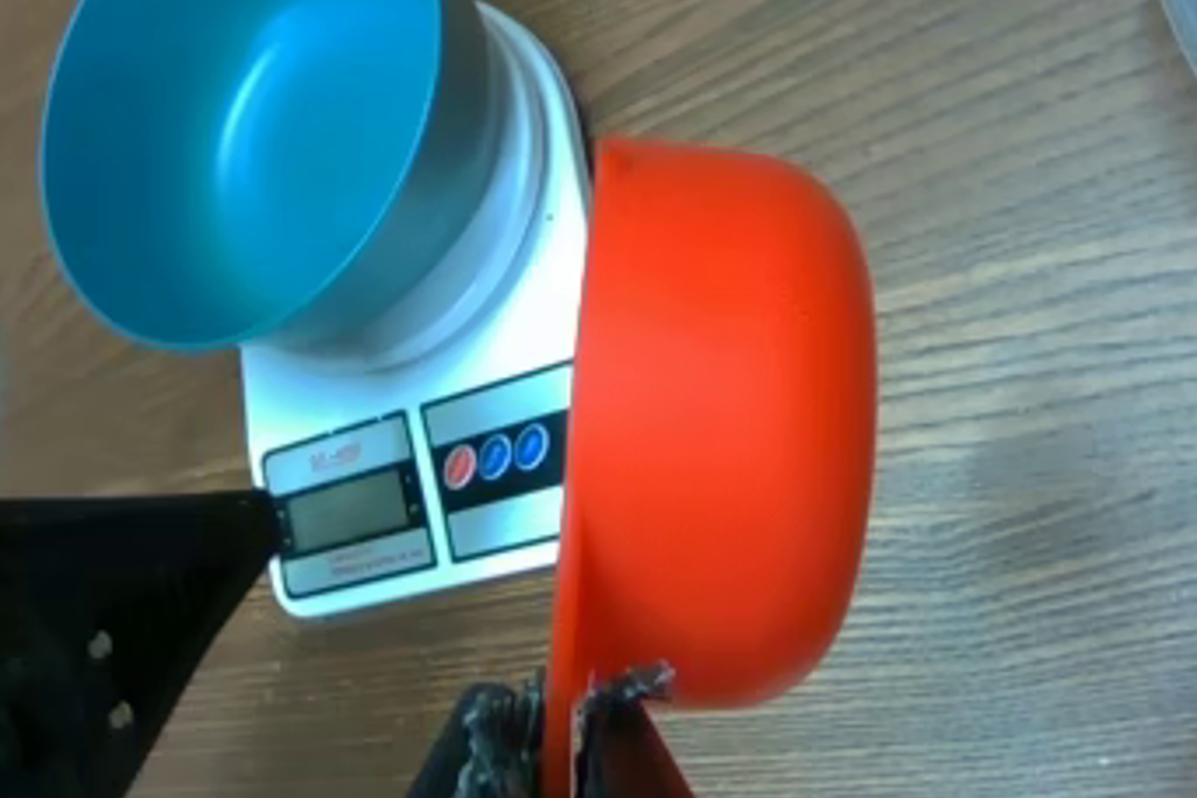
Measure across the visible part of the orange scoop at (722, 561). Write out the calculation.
Physical size ≈ 2.7 cm
Edges: (562, 548), (855, 573)
Size in the image = √((855 - 562)² + (573 - 548)²) = 294 px
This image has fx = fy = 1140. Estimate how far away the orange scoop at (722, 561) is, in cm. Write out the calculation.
Depth = focal length × physical size / size in the image = 1140 × 2.7 / 294 = 10.5 cm
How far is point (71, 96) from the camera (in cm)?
39.5
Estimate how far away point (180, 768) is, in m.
0.442
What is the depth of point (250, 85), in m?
0.427
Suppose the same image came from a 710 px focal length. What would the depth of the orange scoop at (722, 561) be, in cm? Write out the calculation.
Depth = focal length × physical size / size in the image = 710 × 2.7 / 294 = 6.5 cm
